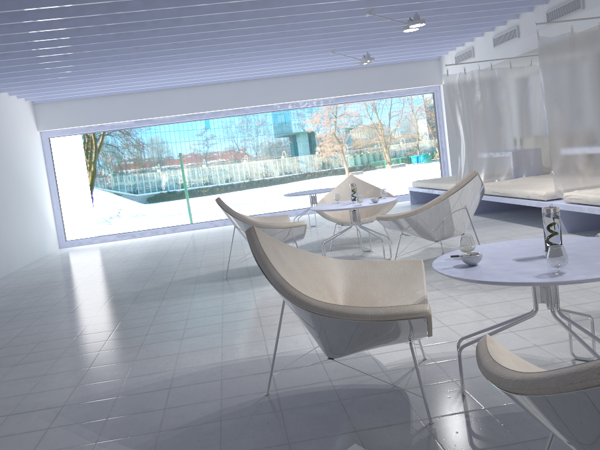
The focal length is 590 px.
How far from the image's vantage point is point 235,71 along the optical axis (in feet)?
29.3

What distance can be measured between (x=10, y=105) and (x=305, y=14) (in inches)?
194

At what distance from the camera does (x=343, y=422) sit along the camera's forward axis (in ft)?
7.45

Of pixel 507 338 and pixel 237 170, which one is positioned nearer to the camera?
pixel 507 338

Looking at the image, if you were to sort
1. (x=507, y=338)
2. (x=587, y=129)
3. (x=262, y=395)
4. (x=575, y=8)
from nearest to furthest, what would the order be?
(x=262, y=395) < (x=507, y=338) < (x=587, y=129) < (x=575, y=8)

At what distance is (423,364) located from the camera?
108 inches

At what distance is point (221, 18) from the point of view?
580 cm

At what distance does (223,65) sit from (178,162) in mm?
3614

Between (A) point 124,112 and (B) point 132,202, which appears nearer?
(A) point 124,112

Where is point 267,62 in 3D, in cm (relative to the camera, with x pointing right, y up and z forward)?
(-48, 240, 864)

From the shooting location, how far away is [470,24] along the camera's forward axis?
24.9ft

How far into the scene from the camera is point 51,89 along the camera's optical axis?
28.3 feet

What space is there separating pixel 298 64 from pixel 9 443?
753cm

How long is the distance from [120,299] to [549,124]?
4235mm

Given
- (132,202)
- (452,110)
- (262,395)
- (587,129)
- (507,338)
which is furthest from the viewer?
(132,202)

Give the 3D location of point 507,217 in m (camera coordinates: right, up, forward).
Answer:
(2.51, 0.10, 7.14)

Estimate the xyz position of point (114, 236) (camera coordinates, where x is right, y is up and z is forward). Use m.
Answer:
(-3.21, -0.19, 10.13)

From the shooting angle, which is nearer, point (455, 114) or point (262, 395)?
point (262, 395)

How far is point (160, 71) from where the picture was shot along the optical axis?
8.12m

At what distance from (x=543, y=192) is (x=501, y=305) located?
2635 mm

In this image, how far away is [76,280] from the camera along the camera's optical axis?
6.44 meters

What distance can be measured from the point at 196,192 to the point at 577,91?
791 centimetres

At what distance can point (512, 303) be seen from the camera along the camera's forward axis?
3553 millimetres
